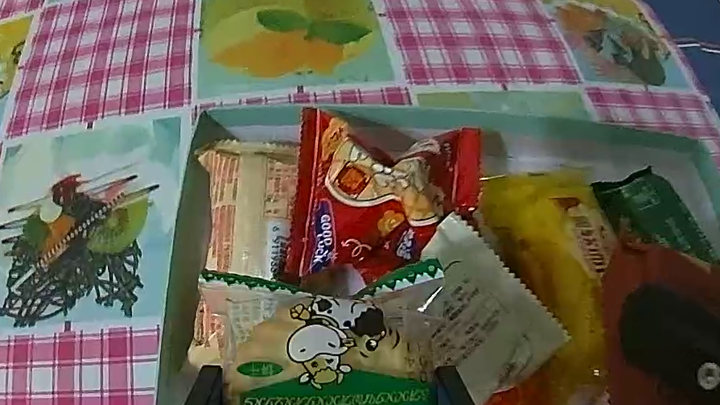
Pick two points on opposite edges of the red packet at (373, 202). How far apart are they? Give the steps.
Actual size ≈ 6.8 cm
Edge pixels: (296, 194), (467, 212)
Size in pixels = sqrt((467 - 296)^2 + (212 - 194)^2) = 172 px
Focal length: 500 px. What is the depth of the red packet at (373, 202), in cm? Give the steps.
Distance from the camera = focal length * actual size / size in pixels = 500 * 6.8 / 172 = 19.8 cm
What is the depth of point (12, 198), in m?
0.237
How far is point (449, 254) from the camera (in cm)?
17.4
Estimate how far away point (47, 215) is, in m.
0.233
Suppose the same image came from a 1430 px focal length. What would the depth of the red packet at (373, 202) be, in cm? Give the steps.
Distance from the camera = focal length * actual size / size in pixels = 1430 * 6.8 / 172 = 56.5 cm
